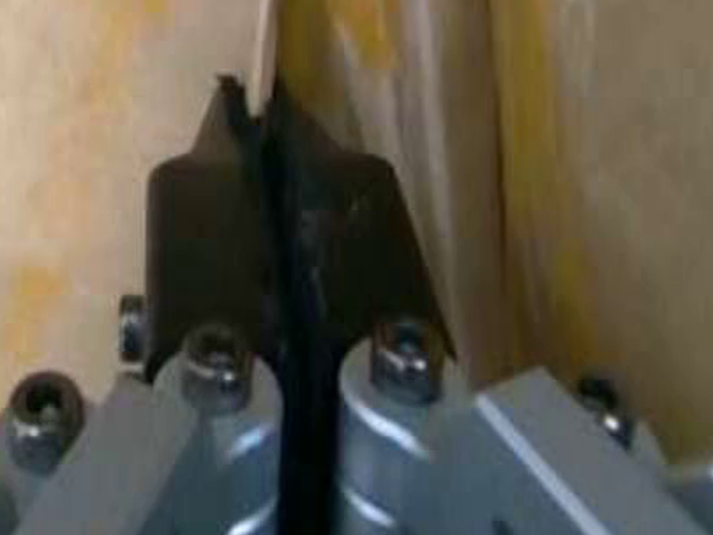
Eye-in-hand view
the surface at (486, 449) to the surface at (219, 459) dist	1in.
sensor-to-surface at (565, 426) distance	3in.
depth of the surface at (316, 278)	4in.
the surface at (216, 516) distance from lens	3in.
